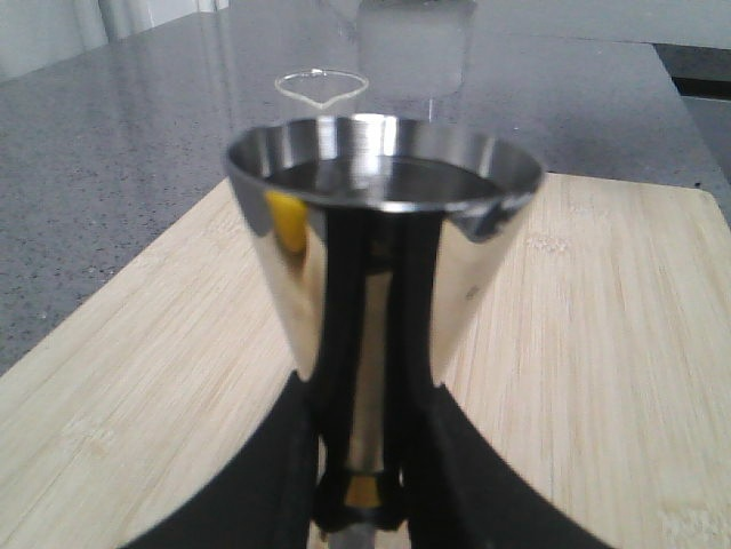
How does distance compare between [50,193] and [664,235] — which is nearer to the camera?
[664,235]

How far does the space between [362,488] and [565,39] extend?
2.453ft

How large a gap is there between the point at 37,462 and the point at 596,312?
0.213 m

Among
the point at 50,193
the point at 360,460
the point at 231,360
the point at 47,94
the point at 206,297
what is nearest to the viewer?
the point at 360,460

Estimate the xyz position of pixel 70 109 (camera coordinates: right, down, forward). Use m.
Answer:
(-0.255, -0.123, 0.491)

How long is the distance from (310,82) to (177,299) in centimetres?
14.3

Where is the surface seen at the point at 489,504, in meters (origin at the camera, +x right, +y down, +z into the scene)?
(0.015, 0.032, 0.071)

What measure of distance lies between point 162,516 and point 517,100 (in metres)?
0.467

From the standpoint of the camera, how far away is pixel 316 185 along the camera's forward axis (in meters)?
0.100

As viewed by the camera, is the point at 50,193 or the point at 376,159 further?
the point at 50,193

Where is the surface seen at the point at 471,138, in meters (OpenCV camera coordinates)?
(0.020, -0.021, 0.106)

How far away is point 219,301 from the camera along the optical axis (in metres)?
0.244

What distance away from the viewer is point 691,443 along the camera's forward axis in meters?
0.185

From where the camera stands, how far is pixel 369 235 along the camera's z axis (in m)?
0.066

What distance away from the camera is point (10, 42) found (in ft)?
1.873

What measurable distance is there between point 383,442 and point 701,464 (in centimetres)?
14.2

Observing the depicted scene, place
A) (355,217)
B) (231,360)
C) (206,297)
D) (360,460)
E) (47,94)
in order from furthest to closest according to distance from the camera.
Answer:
(47,94), (206,297), (231,360), (360,460), (355,217)

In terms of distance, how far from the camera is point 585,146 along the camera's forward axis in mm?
435

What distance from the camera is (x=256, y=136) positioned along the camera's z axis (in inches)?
3.74

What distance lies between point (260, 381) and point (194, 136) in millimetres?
292

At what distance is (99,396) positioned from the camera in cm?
19.9

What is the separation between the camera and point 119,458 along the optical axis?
7.03 inches
